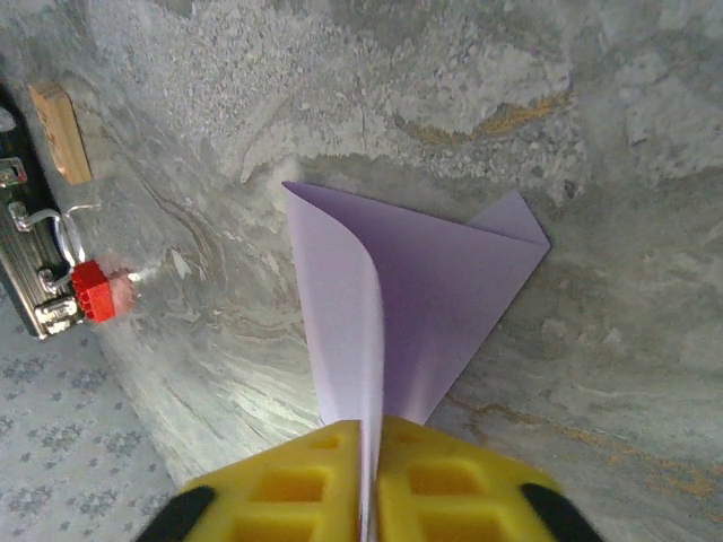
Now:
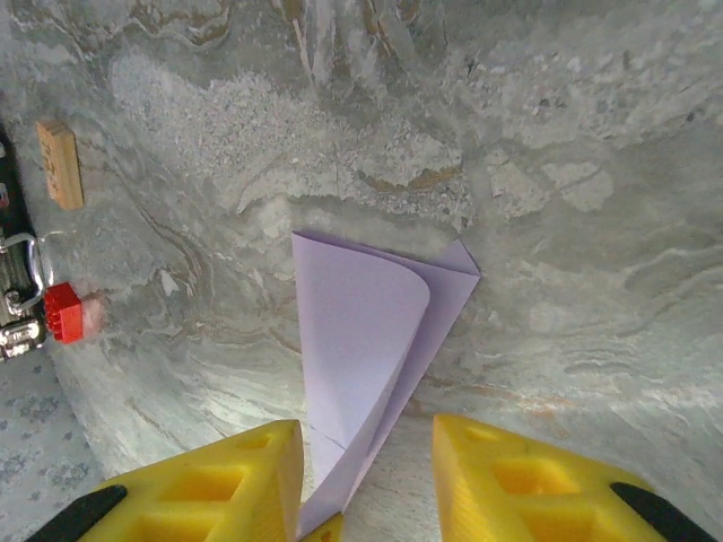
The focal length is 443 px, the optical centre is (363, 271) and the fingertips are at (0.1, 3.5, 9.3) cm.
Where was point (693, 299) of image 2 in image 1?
out of view
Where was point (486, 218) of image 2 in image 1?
[611, 182]
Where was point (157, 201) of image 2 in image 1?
[157, 170]
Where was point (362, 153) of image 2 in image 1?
[398, 86]
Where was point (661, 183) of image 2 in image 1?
out of view
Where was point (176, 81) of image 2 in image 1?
[154, 12]
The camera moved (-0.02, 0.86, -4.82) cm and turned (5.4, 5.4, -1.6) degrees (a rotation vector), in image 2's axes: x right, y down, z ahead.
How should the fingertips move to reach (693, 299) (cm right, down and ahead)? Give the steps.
Same point in image 1: out of view, so can't triangulate
Estimated depth ≈ 10.1 cm
Right of the camera = (x - centre x) · depth / focal length = (693 - 363) · 10.1 / 443 = 7.5 cm
Down from the camera = (y - centre y) · depth / focal length = (299 - 271) · 10.1 / 443 = 0.6 cm
Offset = (right, down, depth) - fingertips = (7.5, 0.6, 10.1) - (0.1, 3.5, 9.3) = (7.4, -2.9, 0.8) cm
Between the fingers? no
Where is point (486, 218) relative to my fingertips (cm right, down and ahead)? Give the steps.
Same point in image 1: (611, 182)
Lens distortion: small
Without the rotation = (611, 182) rotated by (-5.4, -5.4, 1.6) degrees = (558, 234)
Shift in x = 558 - 486 = 72 px
Pixels from centre = 558 - 363 = 195 px
Depth = (focal length · move right - pixels from centre · move ahead) / shift = (443 · (-0.02) - 195 · (-4.82)) / 72 = (-8.86 - (-939.9)) / 72 = 931.04 / 72 = 12.9 cm
Right of the camera = (x - centre x) · depth / focal length = (486 - 363) · 12.9 / 443 = 3.6 cm
Down from the camera = (y - centre y) · depth / focal length = (218 - 271) · 12.9 / 443 = -1.5 cm
Offset = (right, down, depth) - fingertips = (3.6, -1.5, 12.9) - (0.1, 3.5, 9.3) = (3.5, -5.0, 3.6) cm
Between the fingers? no
